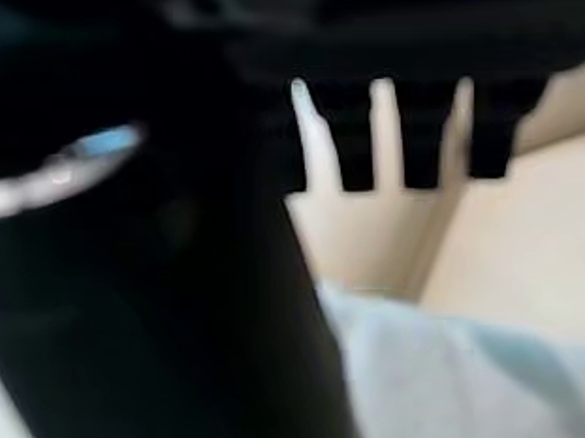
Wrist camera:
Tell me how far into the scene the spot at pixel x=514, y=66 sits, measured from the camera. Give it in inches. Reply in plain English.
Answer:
The spot at pixel x=514, y=66 is at a depth of 2.6 inches.
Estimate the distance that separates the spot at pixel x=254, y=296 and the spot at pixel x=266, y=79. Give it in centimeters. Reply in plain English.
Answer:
The real-world distance between the spot at pixel x=254, y=296 and the spot at pixel x=266, y=79 is approximately 2.7 centimeters.
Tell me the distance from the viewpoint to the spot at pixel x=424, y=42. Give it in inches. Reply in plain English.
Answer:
The distance between the lens and the spot at pixel x=424, y=42 is 2.4 inches.
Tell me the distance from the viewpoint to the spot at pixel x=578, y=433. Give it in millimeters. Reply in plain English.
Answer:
Relative to the camera, the spot at pixel x=578, y=433 sits at a depth of 157 millimeters.
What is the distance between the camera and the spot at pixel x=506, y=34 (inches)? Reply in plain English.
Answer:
Relative to the camera, the spot at pixel x=506, y=34 sits at a depth of 2.3 inches.
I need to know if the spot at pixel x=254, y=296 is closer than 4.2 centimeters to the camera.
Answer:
No.
